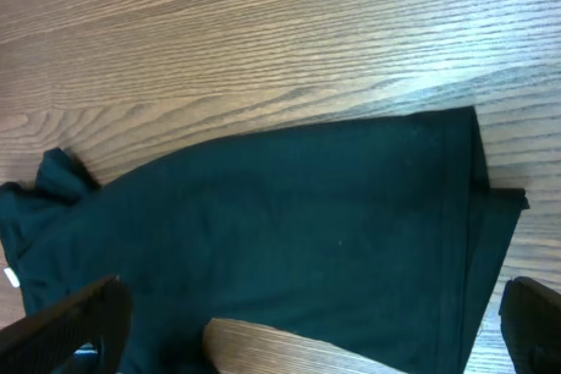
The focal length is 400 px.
Question: tcp to the dark fabric located at (323,231) along the approach axis, how far
I need it in cm.
Answer: About 20.7 cm.

Question: how far sideways is the dark fabric located at (323,231) from the tool tip
I need it in cm.
Answer: 0.5 cm to the right, more or less.

